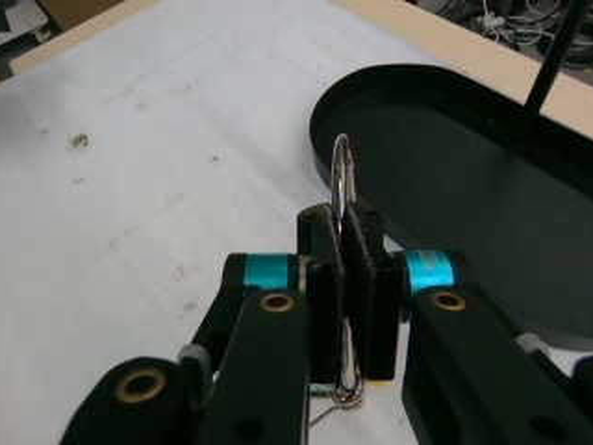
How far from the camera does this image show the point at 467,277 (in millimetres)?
85

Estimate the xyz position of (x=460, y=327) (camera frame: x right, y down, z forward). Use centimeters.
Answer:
(2.6, 1.7, 6.5)

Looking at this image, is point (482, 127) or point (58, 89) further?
point (58, 89)

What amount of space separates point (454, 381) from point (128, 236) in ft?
1.085

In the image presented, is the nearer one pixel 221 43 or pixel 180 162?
pixel 180 162

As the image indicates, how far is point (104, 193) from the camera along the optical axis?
1.220 feet

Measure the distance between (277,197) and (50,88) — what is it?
1.091 ft

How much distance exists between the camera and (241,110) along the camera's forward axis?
16.00 inches

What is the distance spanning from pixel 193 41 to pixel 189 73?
6.0 cm

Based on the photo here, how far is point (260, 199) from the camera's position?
0.347 metres

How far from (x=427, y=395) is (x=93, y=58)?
55.5cm

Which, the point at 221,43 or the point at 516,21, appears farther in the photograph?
the point at 516,21

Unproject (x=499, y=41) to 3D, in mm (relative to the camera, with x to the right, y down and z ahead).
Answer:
(666, -594, 1319)

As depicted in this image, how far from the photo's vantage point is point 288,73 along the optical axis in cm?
42.6

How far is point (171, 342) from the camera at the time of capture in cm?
29.0

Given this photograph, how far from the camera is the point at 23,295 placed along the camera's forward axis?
12.82 inches

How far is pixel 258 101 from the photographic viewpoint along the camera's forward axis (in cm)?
41.0

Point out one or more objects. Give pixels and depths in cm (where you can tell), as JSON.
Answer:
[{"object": "ring", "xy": [343, 167]}, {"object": "tray", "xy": [495, 214], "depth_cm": 31.1}]
